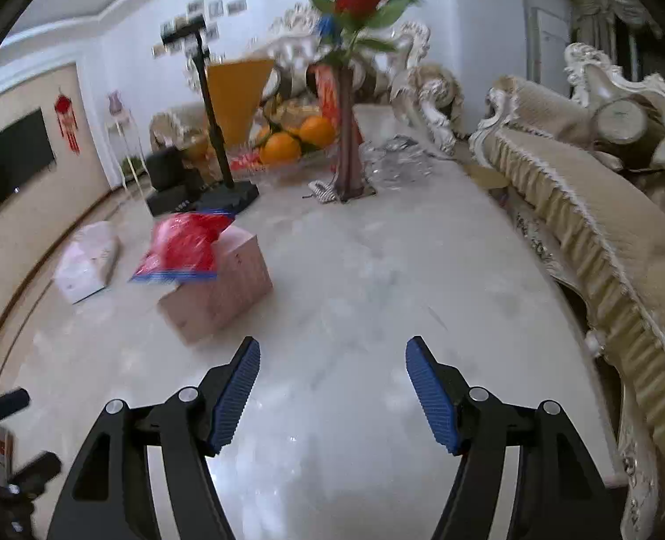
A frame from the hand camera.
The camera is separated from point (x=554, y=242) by 590 mm.
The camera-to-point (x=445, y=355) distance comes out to 182 mm.
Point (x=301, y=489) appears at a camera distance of 122 mm.
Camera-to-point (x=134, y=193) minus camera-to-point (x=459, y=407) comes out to 2360 mm.
